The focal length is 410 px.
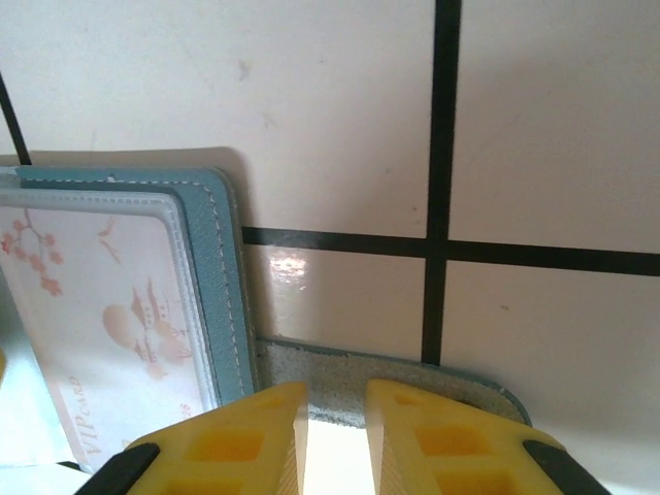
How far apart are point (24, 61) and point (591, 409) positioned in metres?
0.138

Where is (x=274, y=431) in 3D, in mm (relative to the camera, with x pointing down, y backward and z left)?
(30, -67, 9)

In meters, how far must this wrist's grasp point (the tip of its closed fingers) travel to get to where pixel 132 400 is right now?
0.061

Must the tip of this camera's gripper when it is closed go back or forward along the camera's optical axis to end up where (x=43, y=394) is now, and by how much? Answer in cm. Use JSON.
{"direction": "forward", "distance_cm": 3.2}

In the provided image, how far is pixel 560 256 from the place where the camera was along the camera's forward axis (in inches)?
2.70

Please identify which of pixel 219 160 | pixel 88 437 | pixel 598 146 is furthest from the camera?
pixel 88 437

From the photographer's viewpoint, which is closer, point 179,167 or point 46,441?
point 179,167

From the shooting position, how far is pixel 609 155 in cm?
6.1

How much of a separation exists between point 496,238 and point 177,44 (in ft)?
0.224

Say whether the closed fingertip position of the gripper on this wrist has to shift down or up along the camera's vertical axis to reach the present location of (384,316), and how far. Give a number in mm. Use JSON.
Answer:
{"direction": "up", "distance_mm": 21}

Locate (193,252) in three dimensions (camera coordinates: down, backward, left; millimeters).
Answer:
(0, -88, 29)

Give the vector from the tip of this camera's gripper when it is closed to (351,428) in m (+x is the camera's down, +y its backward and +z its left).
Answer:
(0.009, -0.006, -0.003)

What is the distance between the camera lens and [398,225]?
0.076 meters

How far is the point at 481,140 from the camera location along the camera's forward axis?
0.066 m

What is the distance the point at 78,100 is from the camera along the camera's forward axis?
0.288ft

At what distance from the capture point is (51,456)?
0.461 feet

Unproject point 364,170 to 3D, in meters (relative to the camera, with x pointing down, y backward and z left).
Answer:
(-0.015, -0.074, -0.006)

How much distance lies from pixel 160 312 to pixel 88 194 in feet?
0.104

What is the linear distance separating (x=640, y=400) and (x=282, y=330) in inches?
2.82

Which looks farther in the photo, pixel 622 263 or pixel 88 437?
pixel 88 437

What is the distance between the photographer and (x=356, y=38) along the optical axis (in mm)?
66

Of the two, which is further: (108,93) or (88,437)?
(88,437)

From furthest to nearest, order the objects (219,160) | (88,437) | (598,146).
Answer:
(88,437), (219,160), (598,146)

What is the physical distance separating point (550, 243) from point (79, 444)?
14.8 cm

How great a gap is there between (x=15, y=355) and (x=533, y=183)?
0.146 m

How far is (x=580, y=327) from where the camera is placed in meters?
0.072

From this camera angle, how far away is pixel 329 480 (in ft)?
0.359
